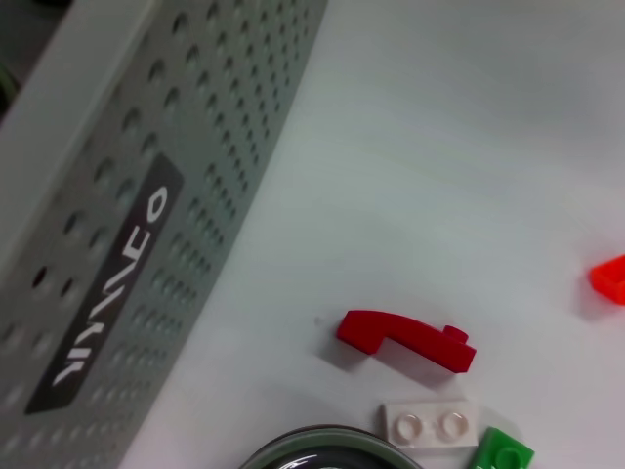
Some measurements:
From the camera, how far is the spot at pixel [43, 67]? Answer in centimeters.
The depth is 7.9 centimeters.
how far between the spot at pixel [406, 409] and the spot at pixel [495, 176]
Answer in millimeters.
Looks like 101 millimeters.
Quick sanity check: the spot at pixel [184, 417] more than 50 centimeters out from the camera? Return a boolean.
false
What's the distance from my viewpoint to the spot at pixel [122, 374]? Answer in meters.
About 0.160 meters from the camera.
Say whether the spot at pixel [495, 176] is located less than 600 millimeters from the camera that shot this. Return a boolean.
true
